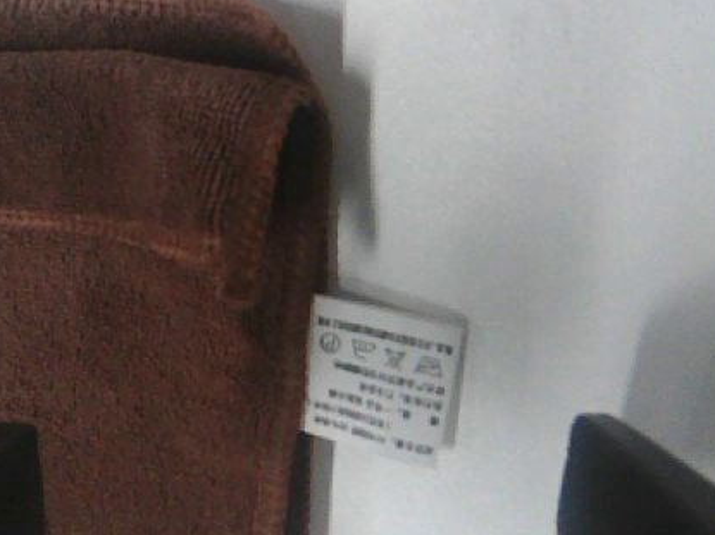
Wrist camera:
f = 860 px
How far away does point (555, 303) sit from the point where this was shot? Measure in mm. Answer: 127 mm
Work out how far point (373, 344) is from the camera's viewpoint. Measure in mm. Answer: 138 mm
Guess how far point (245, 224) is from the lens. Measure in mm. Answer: 126 mm
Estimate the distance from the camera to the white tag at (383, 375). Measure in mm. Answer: 138 mm
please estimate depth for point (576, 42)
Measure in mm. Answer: 121 mm
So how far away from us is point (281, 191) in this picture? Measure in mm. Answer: 135 mm
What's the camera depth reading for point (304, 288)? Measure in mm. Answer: 137 mm
